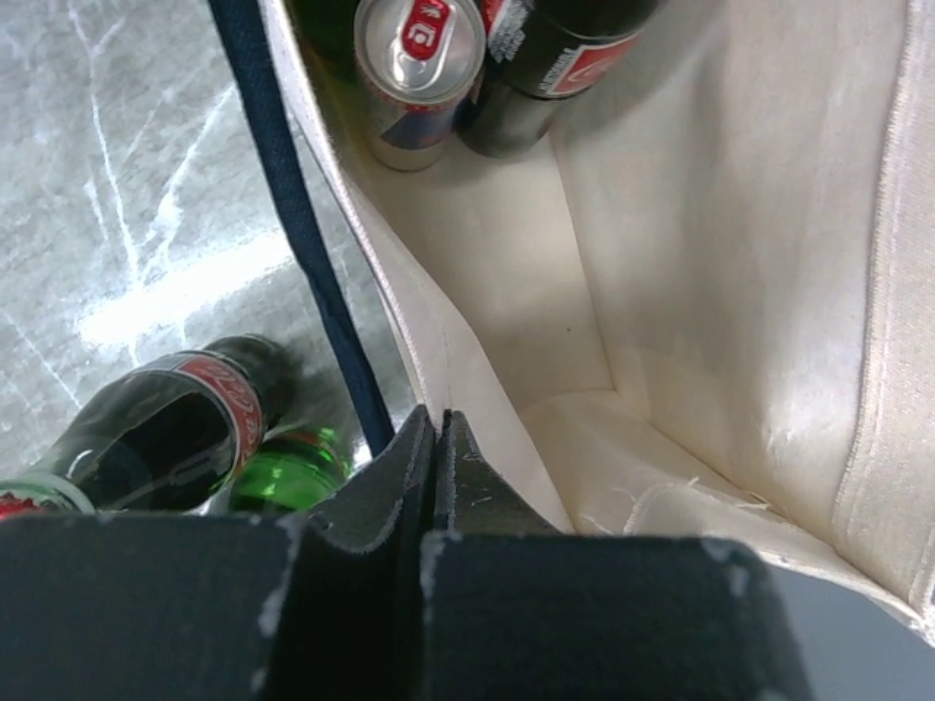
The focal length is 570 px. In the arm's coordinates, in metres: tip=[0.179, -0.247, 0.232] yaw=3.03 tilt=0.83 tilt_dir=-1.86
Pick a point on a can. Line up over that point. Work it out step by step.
Can: at (418, 54)
Spot straight below the gripper: (394, 357)
Gap right in the picture ≈ 0.002 m
Gap up in the picture ≈ 0.130 m
Picture right, in the arm's axes = (cos(yaw), sin(yaw)) = (cos(3.03), sin(3.03)) = (-0.994, 0.111)
Picture up, in the arm's axes = (-sin(yaw), cos(yaw)) = (-0.111, -0.994)
Move = gap right × picture right + gap up × picture up = 0.002 × (-0.994, 0.111) + 0.130 × (-0.111, -0.994) = (-0.016, -0.129) m
Target = tip + move = (0.179, -0.247) + (-0.016, -0.129) = (0.163, -0.376) m
Length of the move = √((-0.016)² + (-0.129)²) = 0.130 m
Lined up already (within 0.02 m)? 0.130 ≥ 0.02, so no
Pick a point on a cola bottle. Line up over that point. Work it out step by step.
Cola bottle: at (159, 433)
Spot straight below the gripper: (394, 357)
Gap right in the picture ≈ -0.085 m
Gap up in the picture ≈ -0.011 m
Picture right, in the arm's axes = (cos(yaw), sin(yaw)) = (cos(3.03), sin(3.03)) = (-0.994, 0.111)
Picture up, in the arm's axes = (-sin(yaw), cos(yaw)) = (-0.111, -0.994)
Move = gap right × picture right + gap up × picture up = -0.085 × (-0.994, 0.111) + (-0.011) × (-0.111, -0.994) = (0.086, 0.001) m
Target = tip + move = (0.179, -0.247) + (0.086, 0.001) = (0.265, -0.246) m
Length of the move = √(0.086² + 0.001²) = 0.086 m
Lined up already (within 0.02 m)? 0.086 ≥ 0.02, so no
